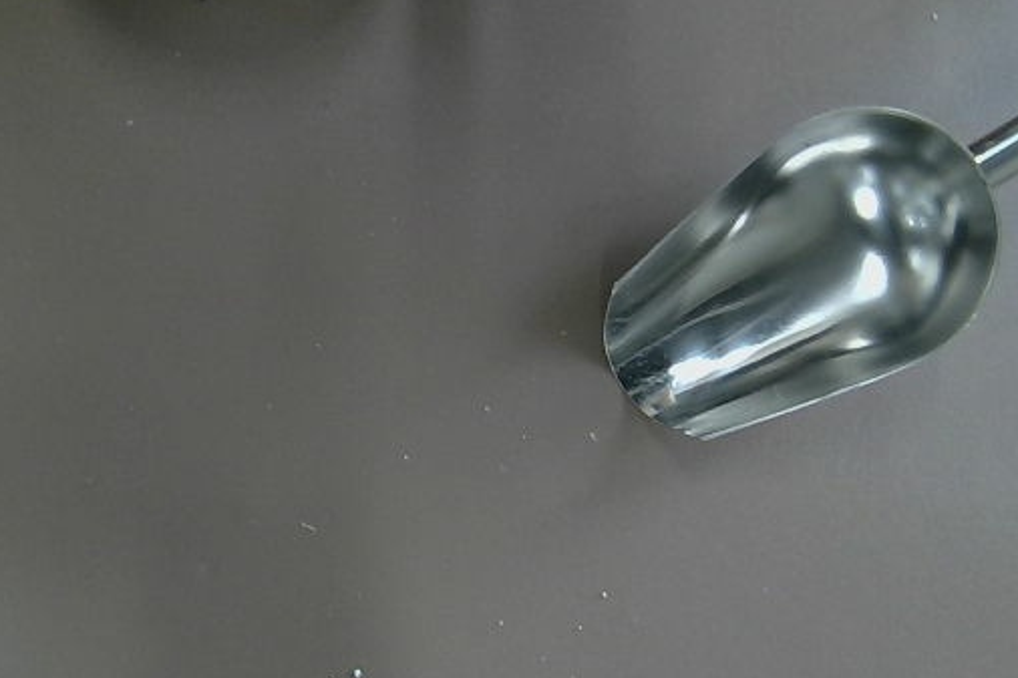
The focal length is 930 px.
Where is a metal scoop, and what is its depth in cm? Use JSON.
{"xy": [839, 258], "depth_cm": 35.5}
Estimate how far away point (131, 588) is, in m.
0.366
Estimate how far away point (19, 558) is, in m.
0.364
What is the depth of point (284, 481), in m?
0.370
